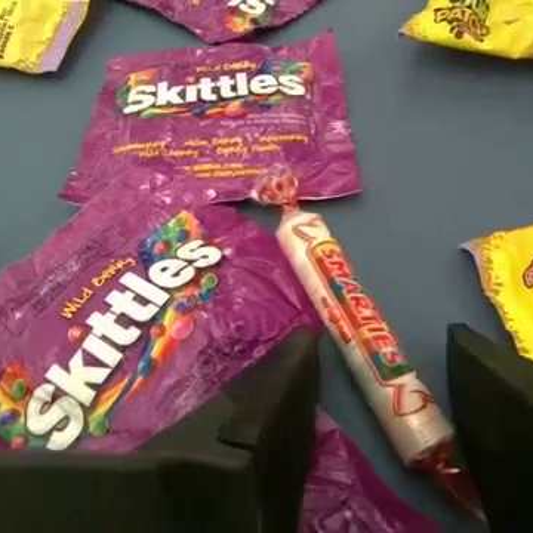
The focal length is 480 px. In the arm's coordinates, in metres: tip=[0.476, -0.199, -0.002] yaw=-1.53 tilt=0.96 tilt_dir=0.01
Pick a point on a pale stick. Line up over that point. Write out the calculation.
Pale stick: pixel (357, 333)
Spot straight below the gripper: (374, 354)
Gap right in the picture ≈ -0.005 m
Gap up in the picture ≈ 0.000 m
Picture right, in the arm's axes = (cos(yaw), sin(yaw)) = (cos(-1.53), sin(-1.53)) = (0.041, -0.999)
Picture up, in the arm's axes = (-sin(yaw), cos(yaw)) = (0.999, 0.041)
Move = gap right × picture right + gap up × picture up = -0.005 × (0.041, -0.999) + 0.000 × (0.999, 0.041) = (0.000, 0.005) m
New position = tip + move = (0.476, -0.199) + (0.000, 0.005) = (0.476, -0.194) m
Length of the move = √(0.000² + 0.005²) = 0.005 m
Already lined up (within 0.02 m)? 0.005 < 0.02, so yes
